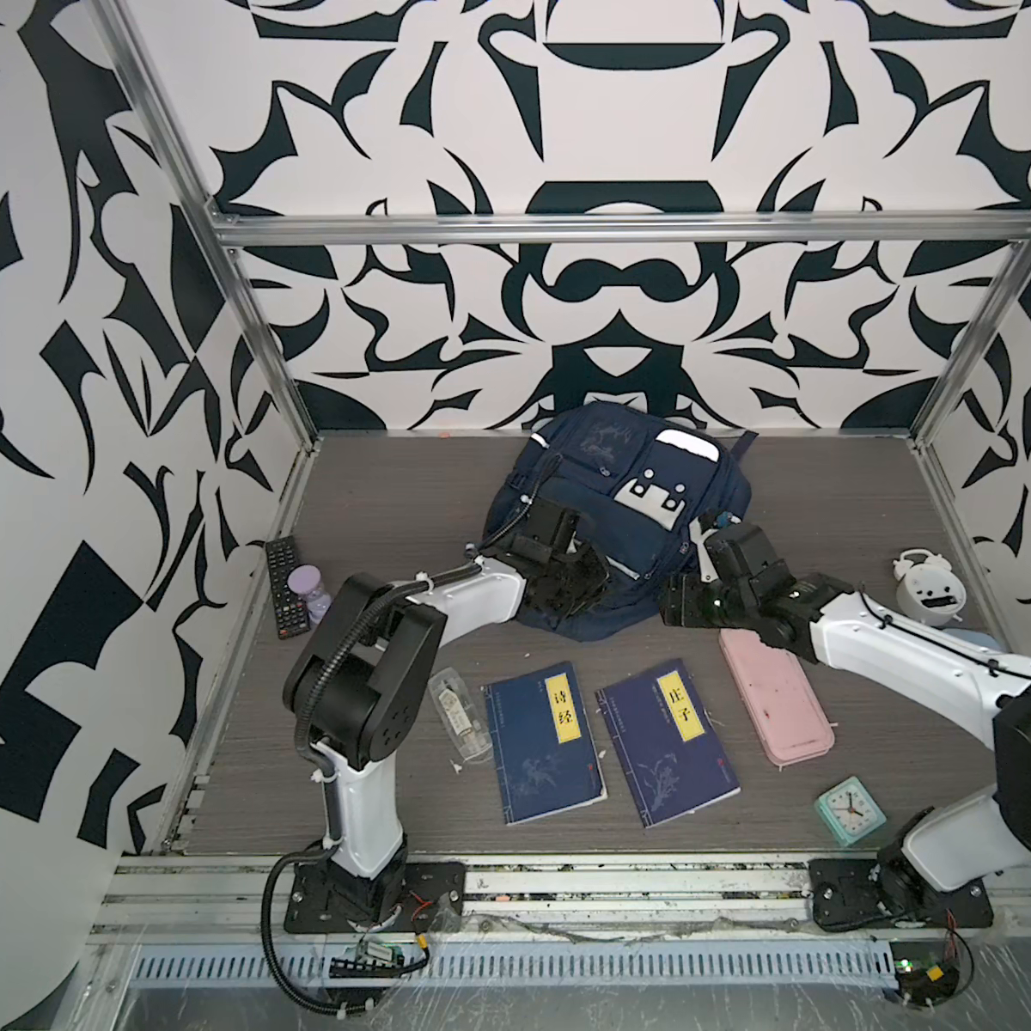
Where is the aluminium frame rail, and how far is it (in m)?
(161, 897), 0.768 m
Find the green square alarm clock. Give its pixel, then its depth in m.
(849, 808), 0.804 m
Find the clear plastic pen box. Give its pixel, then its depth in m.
(469, 733), 0.866 m
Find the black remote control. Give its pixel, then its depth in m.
(282, 552), 1.040 m
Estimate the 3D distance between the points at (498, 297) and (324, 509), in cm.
49.9
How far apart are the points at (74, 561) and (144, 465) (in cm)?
16.3
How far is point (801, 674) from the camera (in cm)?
90.9
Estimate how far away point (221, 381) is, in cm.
101.1
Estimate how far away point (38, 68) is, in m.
0.671
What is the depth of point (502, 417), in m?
1.265
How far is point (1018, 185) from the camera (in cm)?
92.5
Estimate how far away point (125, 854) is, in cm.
79.1
